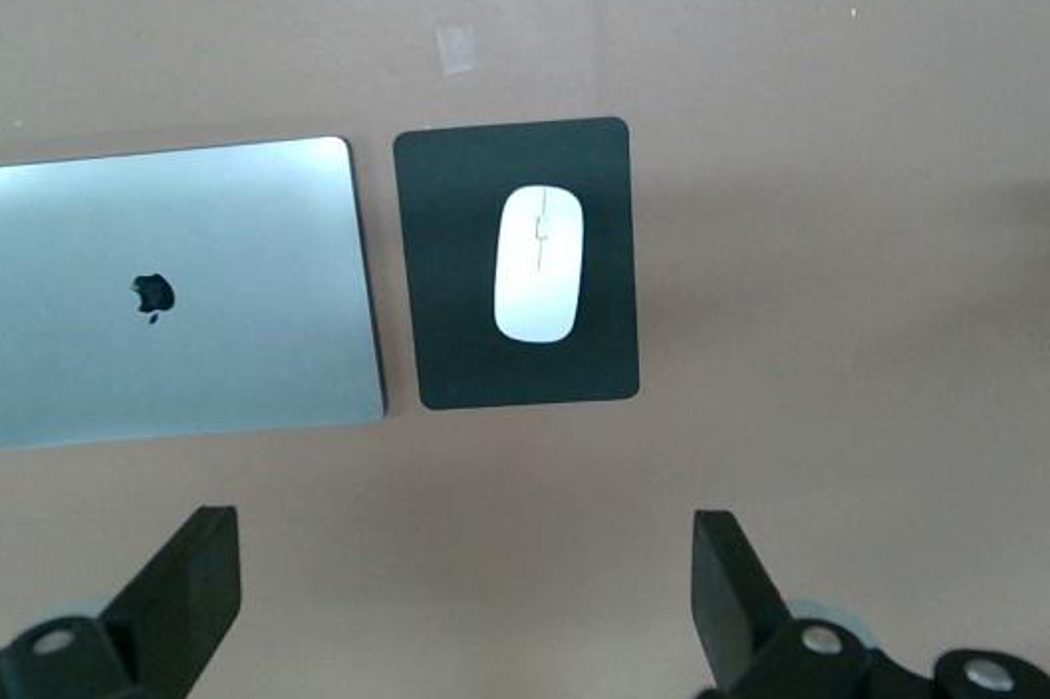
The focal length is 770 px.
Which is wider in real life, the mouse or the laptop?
laptop

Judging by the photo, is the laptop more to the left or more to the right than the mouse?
left

